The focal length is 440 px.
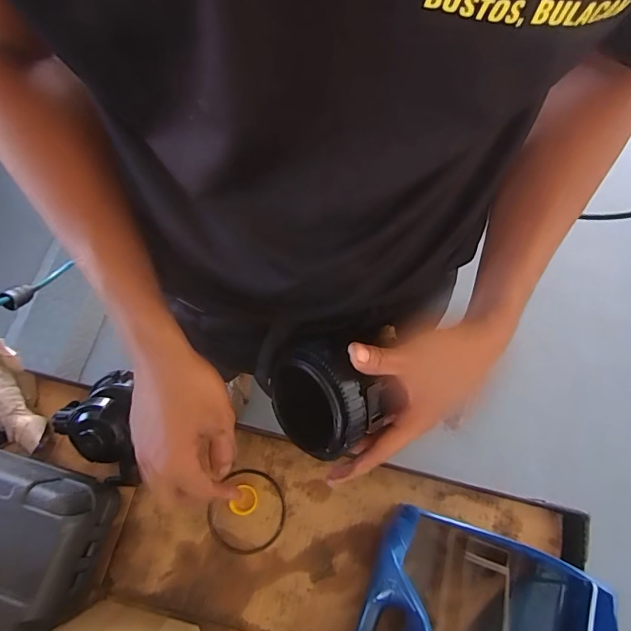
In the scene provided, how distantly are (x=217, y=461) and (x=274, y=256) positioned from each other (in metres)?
0.193

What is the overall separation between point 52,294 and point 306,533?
122.2cm

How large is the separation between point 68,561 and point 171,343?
216 millimetres

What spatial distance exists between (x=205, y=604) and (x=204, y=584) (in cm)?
2.0

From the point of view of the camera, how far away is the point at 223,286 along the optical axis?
377 millimetres

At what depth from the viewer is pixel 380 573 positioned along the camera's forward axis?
1.371ft

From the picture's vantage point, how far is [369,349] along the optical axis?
0.355 m

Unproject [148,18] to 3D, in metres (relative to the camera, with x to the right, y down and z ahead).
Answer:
(-0.070, -0.124, 0.184)

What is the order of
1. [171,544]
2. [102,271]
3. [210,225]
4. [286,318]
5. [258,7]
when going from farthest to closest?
[171,544]
[286,318]
[102,271]
[210,225]
[258,7]

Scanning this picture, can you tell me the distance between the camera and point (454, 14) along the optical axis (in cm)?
17.9

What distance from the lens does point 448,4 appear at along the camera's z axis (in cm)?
17.6

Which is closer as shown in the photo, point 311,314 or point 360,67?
point 360,67

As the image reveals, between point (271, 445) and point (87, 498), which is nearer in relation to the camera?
point (87, 498)

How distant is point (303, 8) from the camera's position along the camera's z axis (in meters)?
0.173

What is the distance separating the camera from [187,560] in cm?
48.1

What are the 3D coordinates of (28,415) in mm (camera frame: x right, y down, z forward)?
(-311, 108, 478)

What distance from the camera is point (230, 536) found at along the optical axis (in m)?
0.491

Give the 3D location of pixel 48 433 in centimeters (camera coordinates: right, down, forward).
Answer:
(-29.7, 13.1, 48.9)

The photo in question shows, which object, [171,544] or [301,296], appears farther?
[171,544]

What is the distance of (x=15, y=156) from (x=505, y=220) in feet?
1.242

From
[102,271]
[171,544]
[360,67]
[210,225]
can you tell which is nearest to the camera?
[360,67]

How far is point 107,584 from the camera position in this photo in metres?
0.472

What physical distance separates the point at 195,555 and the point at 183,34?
489 mm
